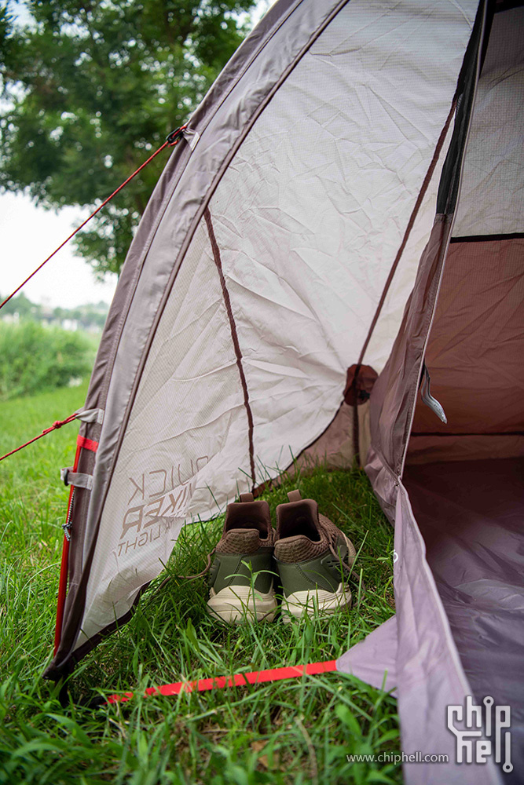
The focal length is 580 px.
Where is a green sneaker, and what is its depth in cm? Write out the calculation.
Location: (311, 560)
Opposite edges: (297, 491), (324, 613)
Size in the image = √((324 − 297)² + (613 − 491)²) = 125 px
Physical size ≈ 18.2 cm
Depth = focal length × physical size / size in the image = 580 × 18.2 / 125 = 84.4 cm
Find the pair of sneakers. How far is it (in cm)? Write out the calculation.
Location: (278, 556)
Opposite edges: (209, 572), (355, 552)
Size in the image = √((355 − 209)² + (572 − 552)²) = 147 px
Physical size ≈ 21.8 cm
Depth = focal length × physical size / size in the image = 580 × 21.8 / 147 = 86.0 cm
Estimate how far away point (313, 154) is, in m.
0.974
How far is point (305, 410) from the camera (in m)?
1.259
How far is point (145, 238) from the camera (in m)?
0.751
